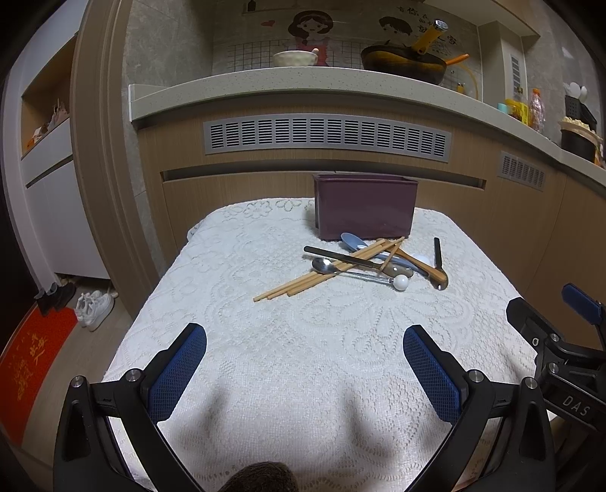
pixel (452,171) depth (centimetres): 47.9
pixel (449,285) observed depth (centimetres): 30.1
camera-to-pixel (412,100) distance (centimetres): 37.9
depth offset pixel (320,360) relative to pixel (422,356) (centimetres): 12.5
pixel (157,126) depth estimate (centimetres): 42.4
d(pixel (449,285), pixel (363,103)) (centimetres): 39.9
pixel (363,103) camera depth (centimetres): 41.1
Euclidean distance pixel (422,356) to pixel (452,171) (centimetres): 57.3
